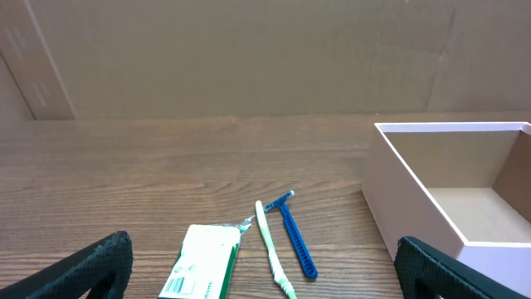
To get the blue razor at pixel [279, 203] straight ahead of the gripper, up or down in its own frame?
Down.

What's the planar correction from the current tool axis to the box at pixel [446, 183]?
Right 25 centimetres / down 14 centimetres.

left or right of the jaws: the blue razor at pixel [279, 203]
Right.

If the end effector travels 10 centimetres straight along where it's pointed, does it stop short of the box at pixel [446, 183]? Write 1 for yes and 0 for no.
1

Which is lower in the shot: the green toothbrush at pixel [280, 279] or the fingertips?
The green toothbrush at pixel [280, 279].

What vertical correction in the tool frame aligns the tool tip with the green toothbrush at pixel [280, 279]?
Down 15 centimetres.

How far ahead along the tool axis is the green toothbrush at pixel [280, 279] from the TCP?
~10 centimetres.

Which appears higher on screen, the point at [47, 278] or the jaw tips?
The jaw tips.

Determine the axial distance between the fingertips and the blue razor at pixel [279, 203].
~21 centimetres.

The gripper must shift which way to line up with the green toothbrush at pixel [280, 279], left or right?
Right.

